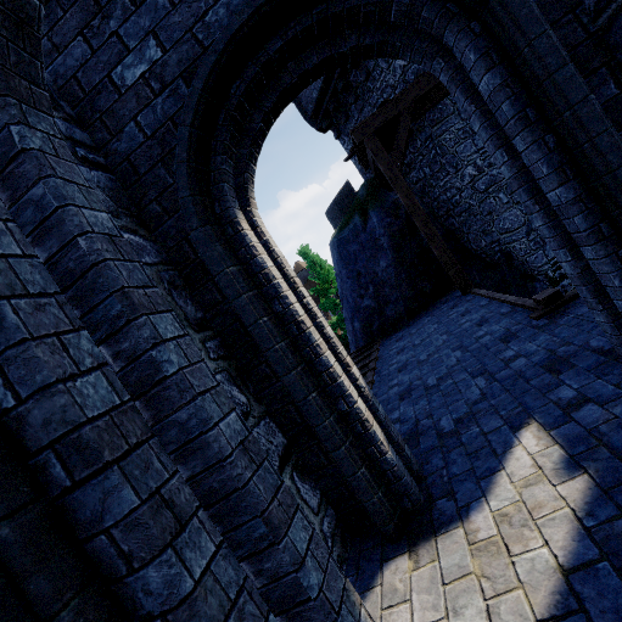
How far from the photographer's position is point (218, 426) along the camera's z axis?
1.13m

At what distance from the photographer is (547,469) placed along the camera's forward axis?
2.33 metres

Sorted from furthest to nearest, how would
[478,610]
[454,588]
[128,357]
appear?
[454,588] > [478,610] > [128,357]

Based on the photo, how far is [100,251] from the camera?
3.73 feet

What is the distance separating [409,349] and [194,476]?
7.12 metres

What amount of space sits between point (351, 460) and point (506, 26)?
265 cm

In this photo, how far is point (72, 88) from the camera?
2.96 meters

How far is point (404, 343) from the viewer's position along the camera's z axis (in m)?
8.74

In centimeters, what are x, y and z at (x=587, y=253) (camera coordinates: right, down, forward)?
(171, -35, 245)

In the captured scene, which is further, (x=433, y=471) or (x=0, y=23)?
(x=433, y=471)

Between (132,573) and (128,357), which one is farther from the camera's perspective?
(128,357)

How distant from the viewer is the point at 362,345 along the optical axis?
12.4m

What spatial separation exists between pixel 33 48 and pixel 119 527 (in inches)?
56.5

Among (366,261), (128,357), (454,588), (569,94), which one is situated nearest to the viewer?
(128,357)

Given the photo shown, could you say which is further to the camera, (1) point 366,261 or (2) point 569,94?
(1) point 366,261

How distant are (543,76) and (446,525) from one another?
8.61 feet

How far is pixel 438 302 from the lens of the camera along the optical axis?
455 inches

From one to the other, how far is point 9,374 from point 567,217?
110 inches

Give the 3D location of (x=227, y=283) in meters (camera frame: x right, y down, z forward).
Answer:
(-0.55, -0.18, 2.56)

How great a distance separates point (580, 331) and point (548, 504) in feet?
7.99

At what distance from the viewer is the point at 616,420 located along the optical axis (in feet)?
7.79

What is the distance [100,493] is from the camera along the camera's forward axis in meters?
0.76

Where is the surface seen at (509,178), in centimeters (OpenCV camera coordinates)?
(139, -92, 279)
